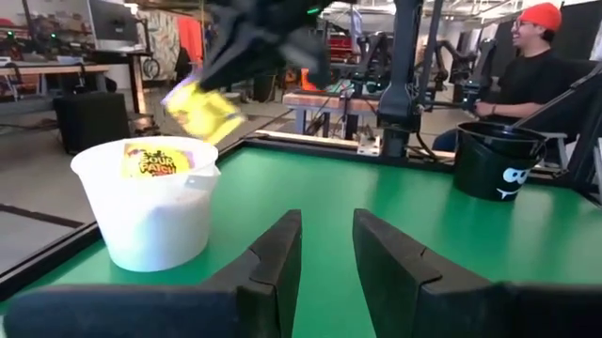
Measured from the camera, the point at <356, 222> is 10.0 cm away.
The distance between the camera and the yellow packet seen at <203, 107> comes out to 30.2 cm.
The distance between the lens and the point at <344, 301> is 30.3 cm.
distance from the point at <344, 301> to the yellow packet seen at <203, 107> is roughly 23.9 cm
